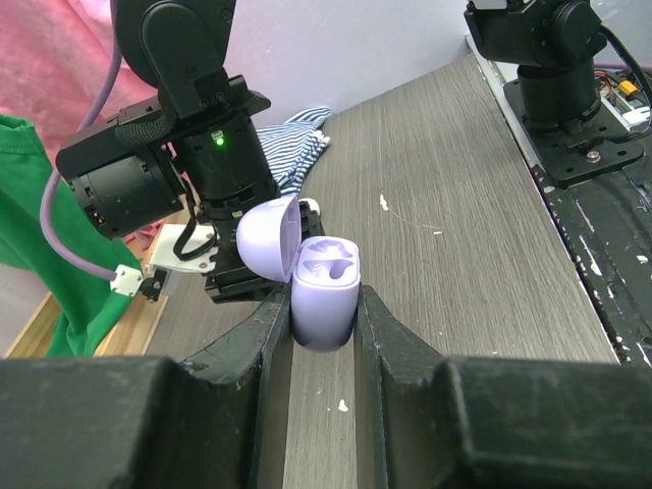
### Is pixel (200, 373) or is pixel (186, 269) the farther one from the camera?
pixel (186, 269)

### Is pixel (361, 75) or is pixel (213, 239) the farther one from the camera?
pixel (361, 75)

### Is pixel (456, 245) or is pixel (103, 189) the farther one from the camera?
pixel (456, 245)

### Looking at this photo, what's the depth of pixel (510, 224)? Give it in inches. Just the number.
13.9

